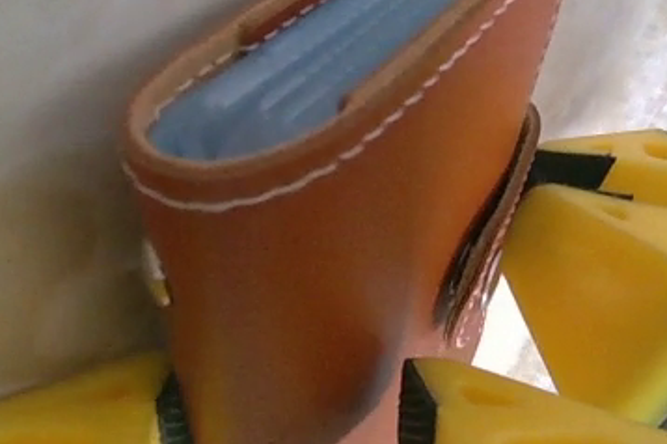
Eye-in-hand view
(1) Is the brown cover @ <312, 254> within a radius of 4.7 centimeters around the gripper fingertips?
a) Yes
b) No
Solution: a)
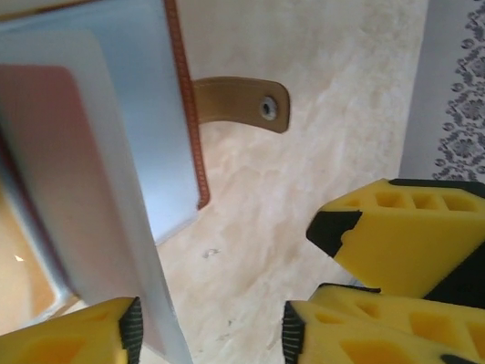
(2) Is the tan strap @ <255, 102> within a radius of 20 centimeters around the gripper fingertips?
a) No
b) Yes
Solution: b)
